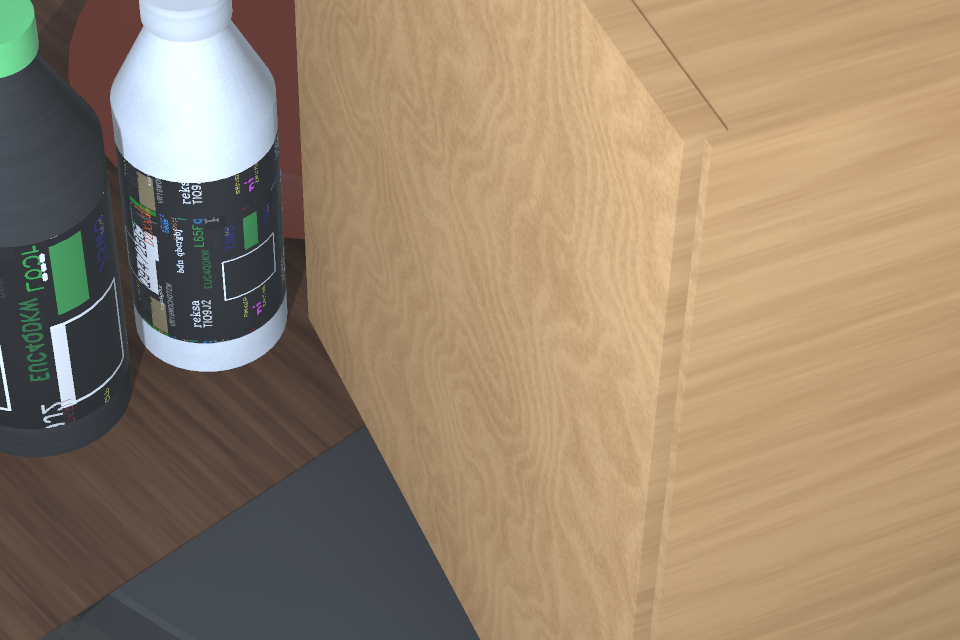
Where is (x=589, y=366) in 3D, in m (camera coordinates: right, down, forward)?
(0.028, 0.012, 0.662)

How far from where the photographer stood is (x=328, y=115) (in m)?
0.834

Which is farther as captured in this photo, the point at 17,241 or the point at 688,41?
the point at 17,241

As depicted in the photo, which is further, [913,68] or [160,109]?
[160,109]

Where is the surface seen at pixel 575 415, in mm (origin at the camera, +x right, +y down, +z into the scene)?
(26, 26, 684)

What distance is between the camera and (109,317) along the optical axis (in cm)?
86.9

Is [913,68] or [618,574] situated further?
[618,574]

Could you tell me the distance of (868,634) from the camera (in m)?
0.736

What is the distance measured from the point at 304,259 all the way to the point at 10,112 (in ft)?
0.618

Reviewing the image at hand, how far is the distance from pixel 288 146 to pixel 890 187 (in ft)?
1.441

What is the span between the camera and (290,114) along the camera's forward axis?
3.320 ft

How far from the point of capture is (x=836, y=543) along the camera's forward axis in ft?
2.278

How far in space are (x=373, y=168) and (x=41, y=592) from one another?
0.608ft

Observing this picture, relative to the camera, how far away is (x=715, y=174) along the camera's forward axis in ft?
1.860

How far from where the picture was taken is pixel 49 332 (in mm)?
850

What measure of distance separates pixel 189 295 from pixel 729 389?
0.315 meters

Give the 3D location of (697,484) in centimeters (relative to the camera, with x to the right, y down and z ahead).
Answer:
(5.5, 4.2, 64.8)

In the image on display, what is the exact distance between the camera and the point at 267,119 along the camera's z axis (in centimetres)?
85.6

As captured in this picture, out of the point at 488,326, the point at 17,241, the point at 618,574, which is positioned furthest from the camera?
the point at 17,241

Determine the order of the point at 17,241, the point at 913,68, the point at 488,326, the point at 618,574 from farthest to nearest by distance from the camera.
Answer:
the point at 17,241 → the point at 488,326 → the point at 618,574 → the point at 913,68

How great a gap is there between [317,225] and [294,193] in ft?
0.282

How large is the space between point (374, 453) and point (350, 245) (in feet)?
0.275

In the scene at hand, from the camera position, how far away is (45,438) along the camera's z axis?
88.6 cm
